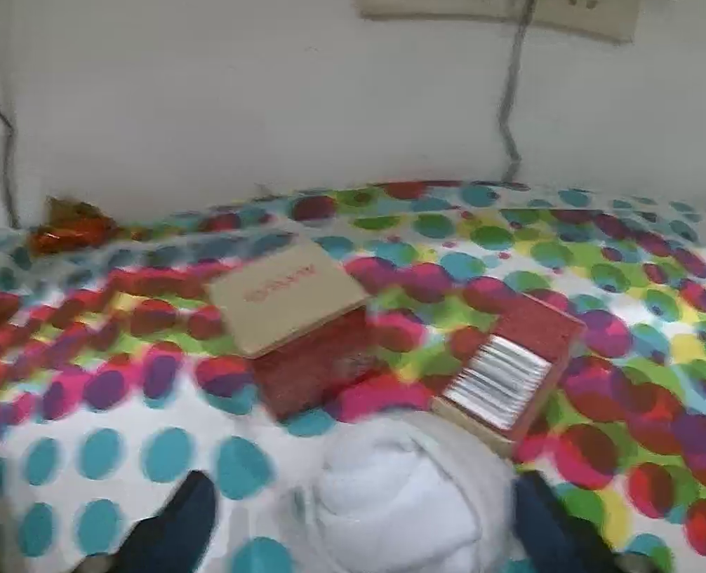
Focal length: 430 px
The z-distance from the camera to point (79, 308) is 8.6 inches.
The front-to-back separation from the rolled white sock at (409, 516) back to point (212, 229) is 6.8 inches.
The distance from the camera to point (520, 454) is 5.3 inches.
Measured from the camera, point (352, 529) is 3.7 inches away.
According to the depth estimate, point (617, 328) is 6.9 inches from the camera.
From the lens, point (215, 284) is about 6.0 inches away.
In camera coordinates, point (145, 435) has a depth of 6.0 inches.
